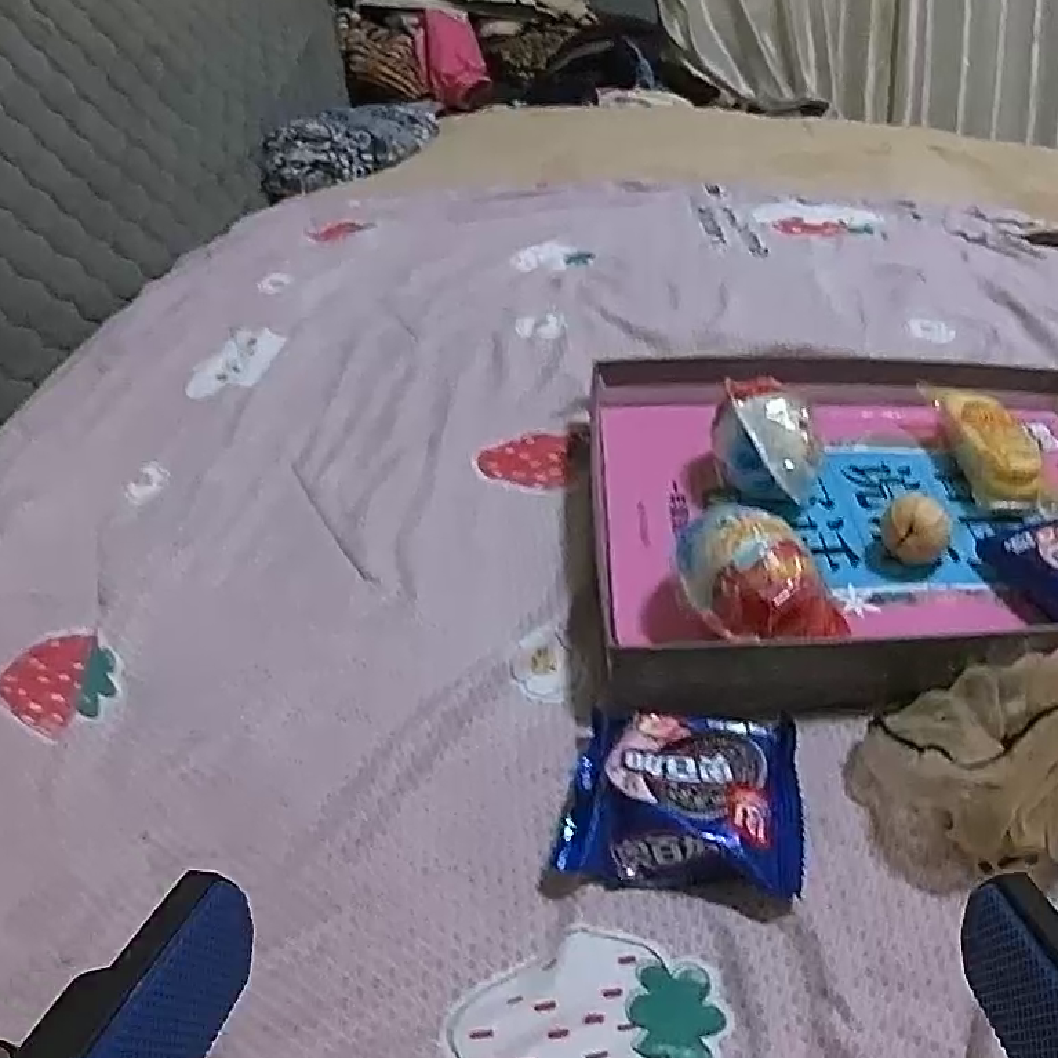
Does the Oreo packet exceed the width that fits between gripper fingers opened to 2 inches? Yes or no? Yes
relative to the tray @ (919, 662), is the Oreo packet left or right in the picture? Left
